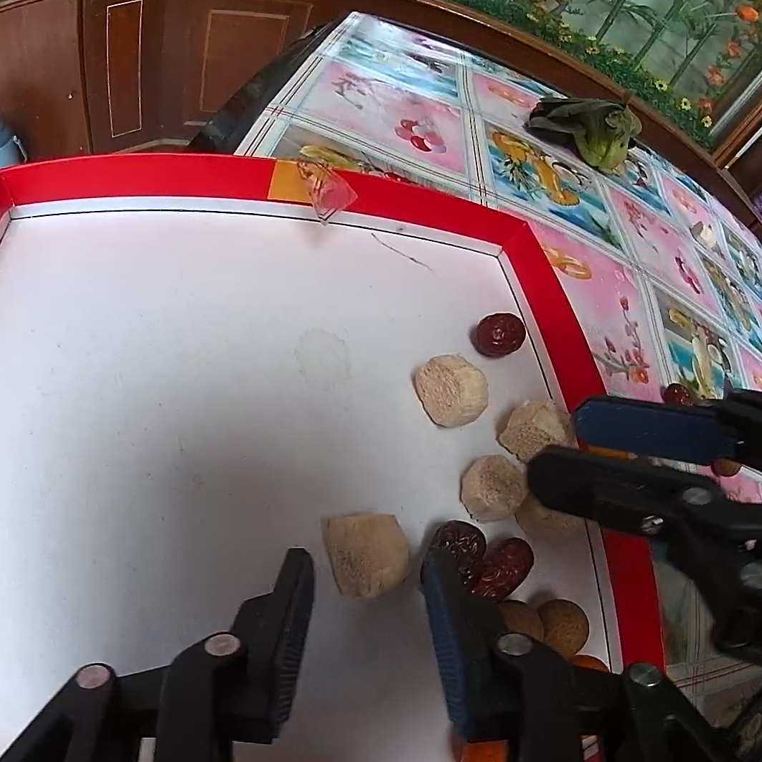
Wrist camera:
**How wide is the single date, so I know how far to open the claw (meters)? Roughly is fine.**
Roughly 0.02 m

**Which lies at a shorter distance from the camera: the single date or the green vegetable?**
The single date

